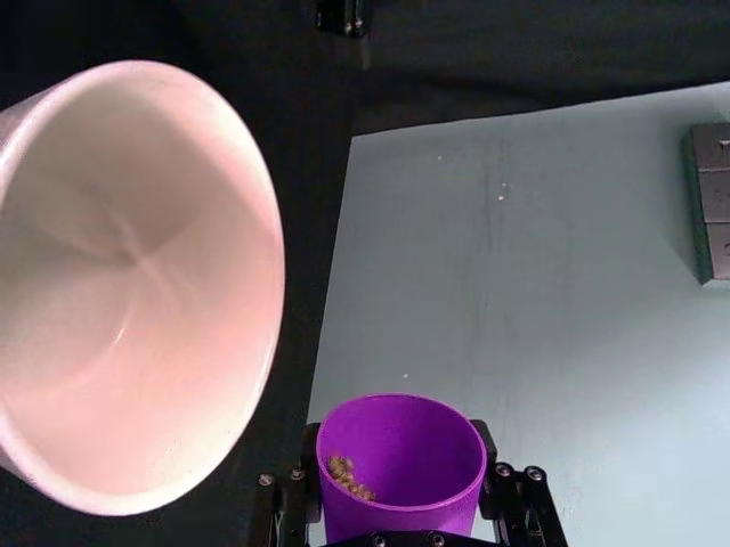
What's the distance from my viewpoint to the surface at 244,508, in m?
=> Around 0.336 metres.
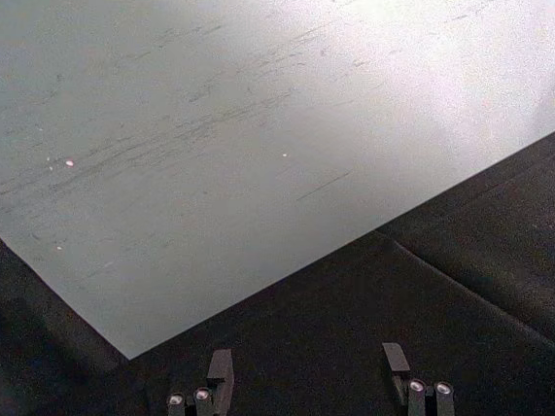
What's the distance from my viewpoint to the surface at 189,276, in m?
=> Around 0.720 metres.
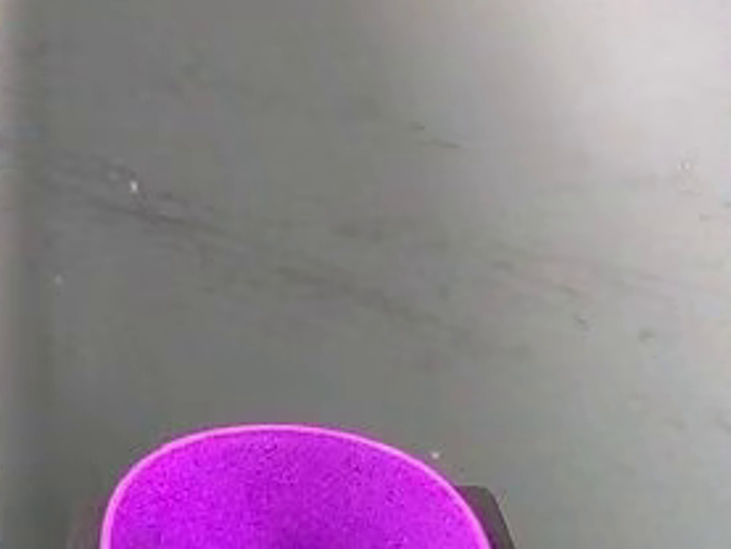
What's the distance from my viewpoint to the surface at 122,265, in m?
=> Around 0.945 metres.
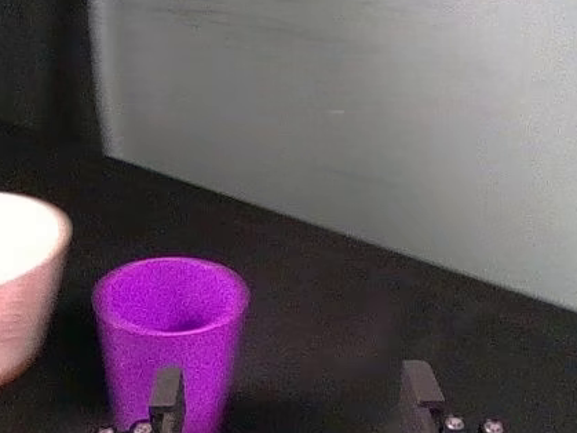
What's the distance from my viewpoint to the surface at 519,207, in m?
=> Around 0.726 metres.
